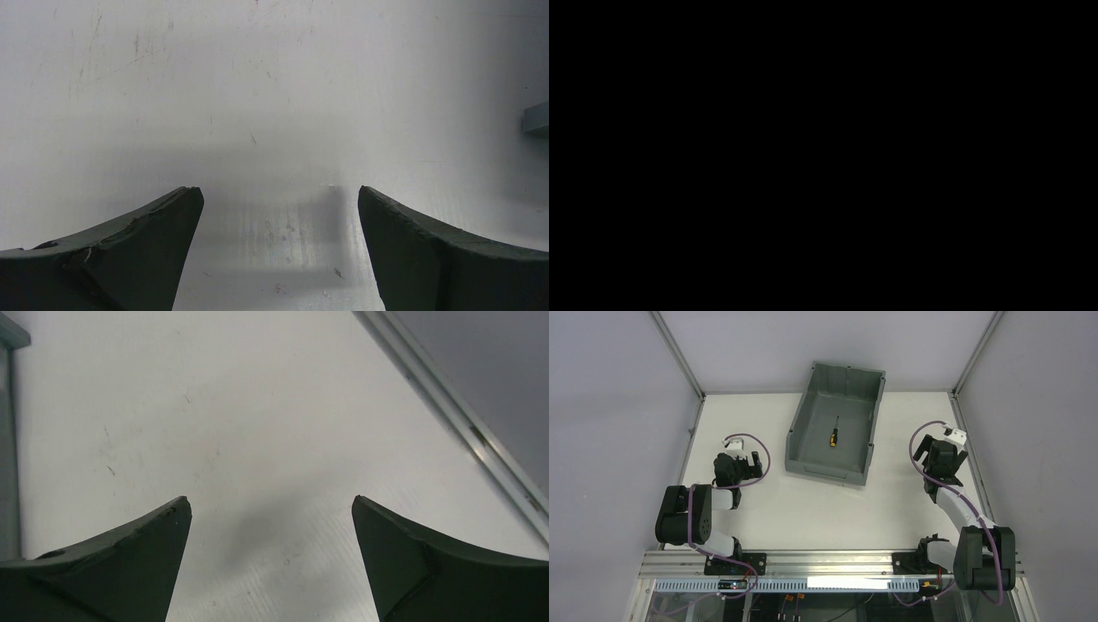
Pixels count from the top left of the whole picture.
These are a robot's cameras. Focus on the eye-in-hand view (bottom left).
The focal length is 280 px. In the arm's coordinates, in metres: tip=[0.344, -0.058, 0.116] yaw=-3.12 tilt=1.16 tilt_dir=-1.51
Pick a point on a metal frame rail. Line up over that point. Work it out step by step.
Metal frame rail: at (467, 421)
Where the gripper would land: (283, 520)
Offset right in the image: about 0.172 m
Offset up in the image: about 0.088 m
Image right, in the arm's axes = (cos(yaw), sin(yaw)) = (cos(-3.12), sin(-3.12)) = (-1.000, -0.022)
Image up, in the arm's axes = (-sin(yaw), cos(yaw)) = (0.022, -1.000)
Move = offset right * image right + offset up * image up = 0.172 * (-1.000, -0.022) + 0.088 * (0.022, -1.000) = (-0.170, -0.092) m
Goal = tip + move = (0.344, -0.058) + (-0.170, -0.092) = (0.174, -0.150) m
Length of the move = sqrt((-0.170)^2 + (-0.092)^2) = 0.193 m
Lined up already (within 0.02 m)? 0.193 >= 0.02, so no
